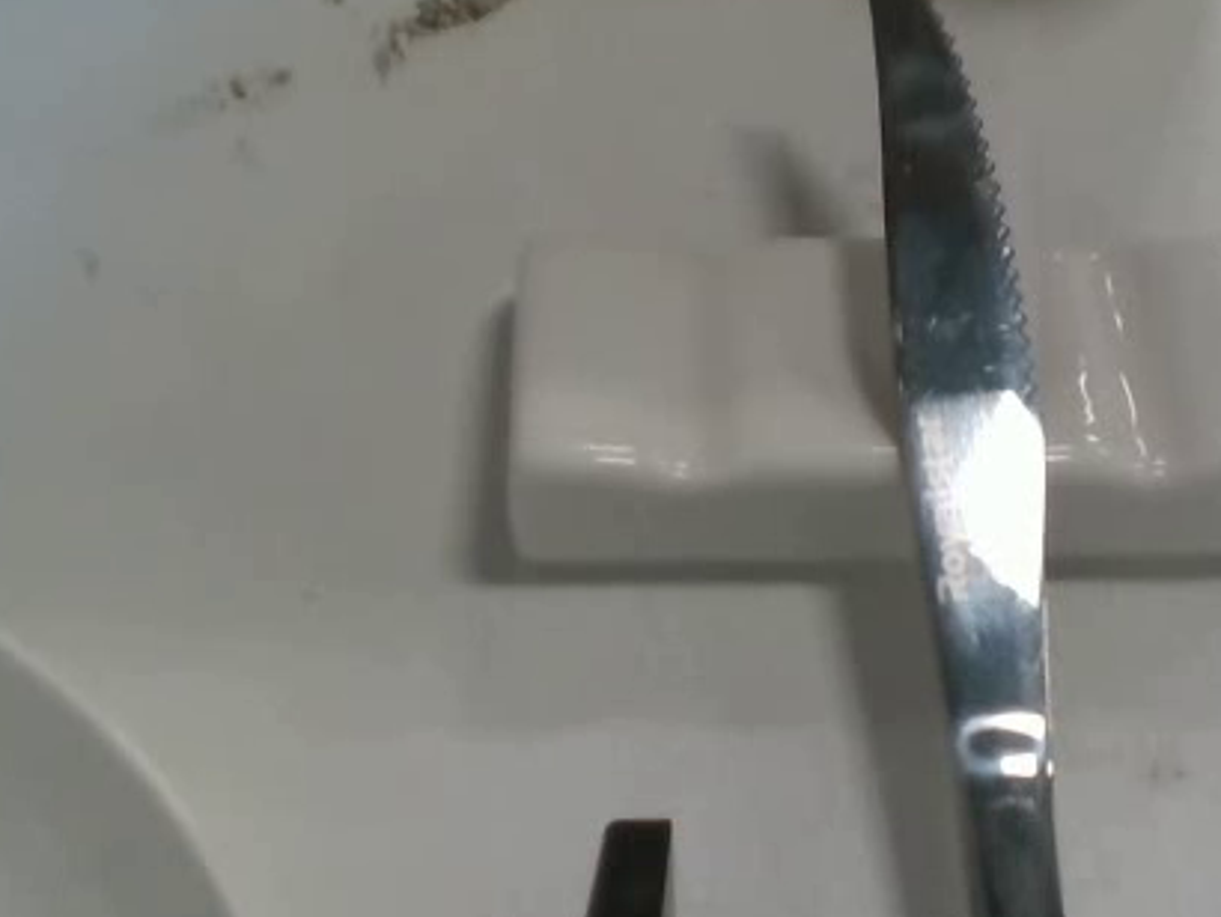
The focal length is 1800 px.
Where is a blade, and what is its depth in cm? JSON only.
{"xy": [963, 355], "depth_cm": 22.1}
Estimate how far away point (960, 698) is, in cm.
21.8
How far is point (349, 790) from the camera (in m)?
0.21
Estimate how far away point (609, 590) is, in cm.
22.9
